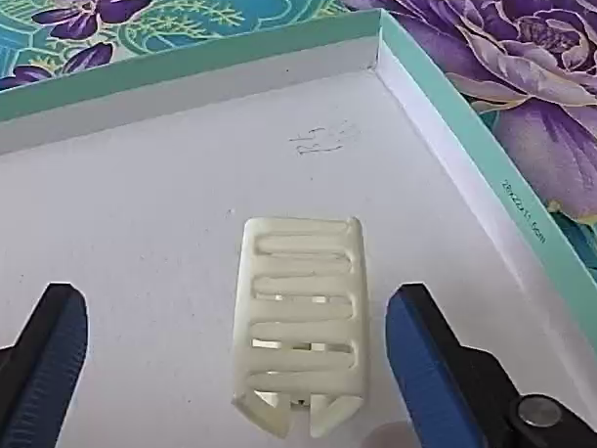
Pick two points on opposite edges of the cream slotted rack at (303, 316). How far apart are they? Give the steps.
Actual size: about 3.1 cm
Edge pixels: (233, 326), (369, 328)
Apparent size = sqrt((369 - 233)^2 + (328 - 326)^2) = 136 px
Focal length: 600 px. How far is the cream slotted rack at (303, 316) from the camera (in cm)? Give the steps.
Depth = focal length * actual size / apparent size = 600 * 3.1 / 136 = 13.7 cm
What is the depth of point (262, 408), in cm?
12.9
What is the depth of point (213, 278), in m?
0.197
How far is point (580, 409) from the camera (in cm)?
14.6
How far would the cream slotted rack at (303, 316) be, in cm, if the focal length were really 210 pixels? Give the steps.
Depth = focal length * actual size / apparent size = 210 * 3.1 / 136 = 4.8 cm
